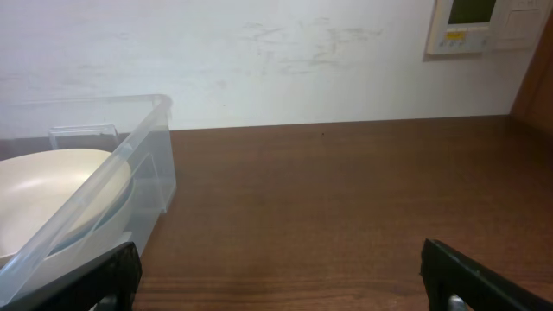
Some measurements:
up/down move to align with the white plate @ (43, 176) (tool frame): down by 4.2 inches
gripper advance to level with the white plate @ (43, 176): 9.7 inches
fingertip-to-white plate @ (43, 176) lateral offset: left by 12.0 inches
